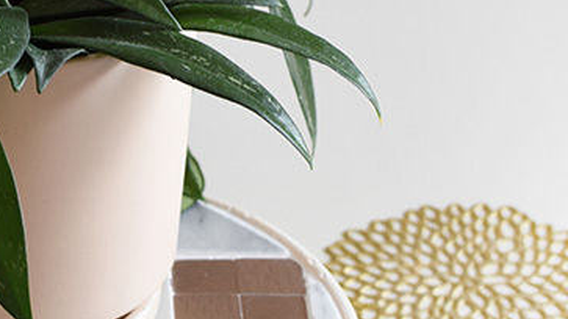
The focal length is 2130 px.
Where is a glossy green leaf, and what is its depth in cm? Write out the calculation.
Position in the image: (172, 63)
Endpoints: (35, 25), (307, 147)
Size in the image = √((307 - 35)² + (147 - 25)²) = 298 px
True size ≈ 12.5 cm
Depth = focal length × true size / size in the image = 2130 × 12.5 / 298 = 89.3 cm
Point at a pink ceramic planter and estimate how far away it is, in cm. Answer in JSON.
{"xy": [63, 194], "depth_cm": 94.9}
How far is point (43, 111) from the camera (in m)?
0.924
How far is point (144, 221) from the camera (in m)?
0.991
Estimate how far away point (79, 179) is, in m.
0.950
